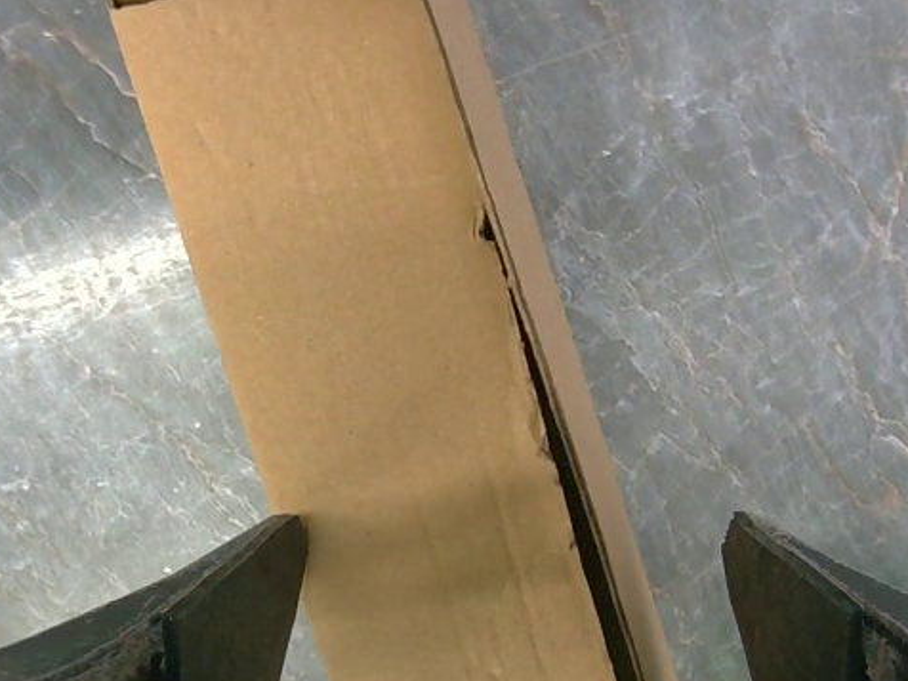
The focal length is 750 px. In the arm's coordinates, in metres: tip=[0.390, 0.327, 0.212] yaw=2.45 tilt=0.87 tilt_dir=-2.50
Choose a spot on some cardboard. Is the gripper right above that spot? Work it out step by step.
Cardboard: pixel (325, 121)
Going straight down, the gripper lands at: (504, 528)
Offset right in the image ≈ -0.034 m
Offset up in the image ≈ 0.082 m
Image right, in the arm's axes = (cos(yaw), sin(yaw)) = (cos(2.45), sin(2.45)) = (-0.770, 0.638)
Image up, in the arm's axes = (-sin(yaw), cos(yaw)) = (-0.638, -0.770)
Move = offset right × image right + offset up × image up = -0.034 × (-0.770, 0.638) + 0.082 × (-0.638, -0.770) = (-0.026, -0.085) m
Goal = tip + move = (0.390, 0.327) + (-0.026, -0.085) = (0.364, 0.242) m
Distance to move = √((-0.026)² + (-0.085)²) = 0.089 m
Lined up (within 0.02 m)? 0.089 ≥ 0.02, so no
